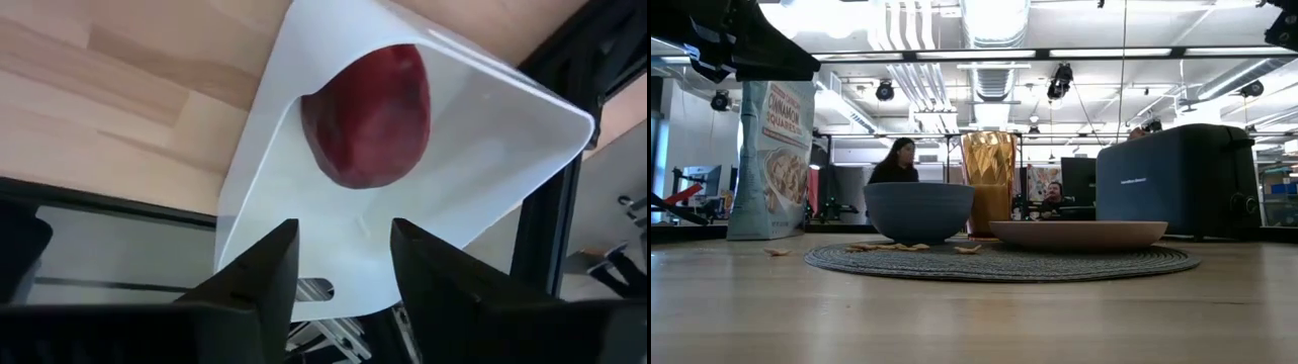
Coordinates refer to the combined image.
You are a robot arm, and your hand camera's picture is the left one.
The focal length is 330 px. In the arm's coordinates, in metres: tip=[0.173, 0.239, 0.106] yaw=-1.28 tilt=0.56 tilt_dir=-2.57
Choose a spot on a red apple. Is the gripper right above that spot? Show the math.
Red apple: at (369, 115)
Spot straight below the gripper: (321, 113)
Gap right in the picture: about 0.020 m
Gap up in the picture: about 0.003 m
Picture right, in the arm's axes = (cos(yaw), sin(yaw)) = (cos(-1.28), sin(-1.28)) = (0.287, -0.958)
Picture up, in the arm's axes = (-sin(yaw), cos(yaw)) = (0.958, 0.287)
Move = gap right * picture right + gap up * picture up = 0.020 * (0.287, -0.958) + 0.003 * (0.958, 0.287) = (0.009, -0.018) m
New position = tip + move = (0.173, 0.239) + (0.009, -0.018) = (0.182, 0.221) m
Distance to move = sqrt(0.009^2 + (-0.018)^2) = 0.02012 m
Lined up (within 0.02 m)? 0.02012 >= 0.02, so no
